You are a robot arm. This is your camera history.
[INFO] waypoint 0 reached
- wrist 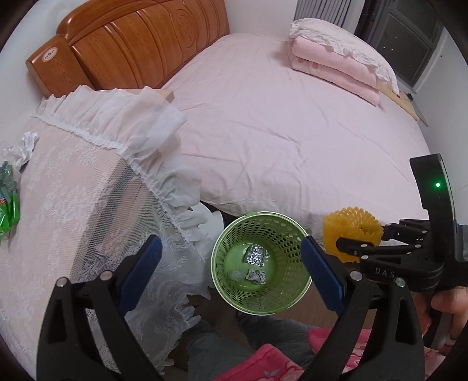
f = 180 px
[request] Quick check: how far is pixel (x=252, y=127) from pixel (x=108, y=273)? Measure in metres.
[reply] Roughly 0.628 metres
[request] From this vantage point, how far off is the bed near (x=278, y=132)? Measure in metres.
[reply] Roughly 0.616 metres
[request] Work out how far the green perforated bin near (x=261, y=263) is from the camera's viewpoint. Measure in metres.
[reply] Roughly 0.640 metres
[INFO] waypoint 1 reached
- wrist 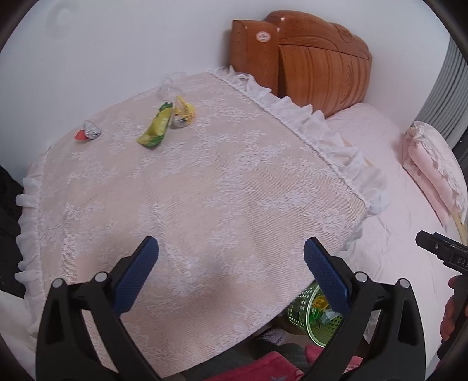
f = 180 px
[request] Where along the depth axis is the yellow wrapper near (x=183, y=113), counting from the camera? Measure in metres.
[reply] Roughly 0.324 metres
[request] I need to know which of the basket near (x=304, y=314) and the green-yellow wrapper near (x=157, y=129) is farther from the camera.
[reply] The basket
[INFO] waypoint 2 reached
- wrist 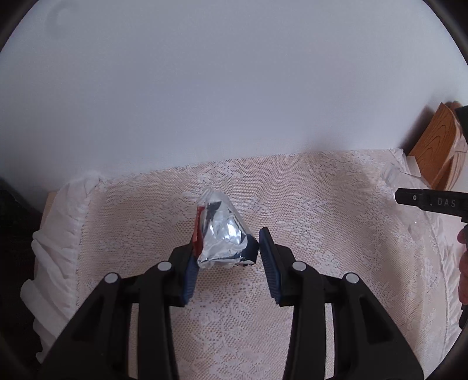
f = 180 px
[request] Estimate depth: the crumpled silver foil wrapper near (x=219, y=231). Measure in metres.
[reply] Roughly 0.106 metres
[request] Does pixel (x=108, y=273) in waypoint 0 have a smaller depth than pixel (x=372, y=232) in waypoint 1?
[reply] Yes
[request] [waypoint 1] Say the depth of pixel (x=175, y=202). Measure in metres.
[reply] Roughly 0.245 metres
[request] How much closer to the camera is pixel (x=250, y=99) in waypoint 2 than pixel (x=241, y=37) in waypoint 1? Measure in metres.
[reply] 0.209 metres
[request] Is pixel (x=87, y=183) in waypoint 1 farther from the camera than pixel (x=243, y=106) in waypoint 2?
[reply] Yes
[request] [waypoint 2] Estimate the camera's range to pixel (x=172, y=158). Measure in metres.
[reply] Roughly 0.212 metres
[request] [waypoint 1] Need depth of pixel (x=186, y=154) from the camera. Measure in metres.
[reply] Roughly 0.295 metres
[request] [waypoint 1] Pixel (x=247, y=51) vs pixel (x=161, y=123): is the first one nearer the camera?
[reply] No
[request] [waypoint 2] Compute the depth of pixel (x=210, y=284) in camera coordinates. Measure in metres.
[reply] Roughly 0.156 metres
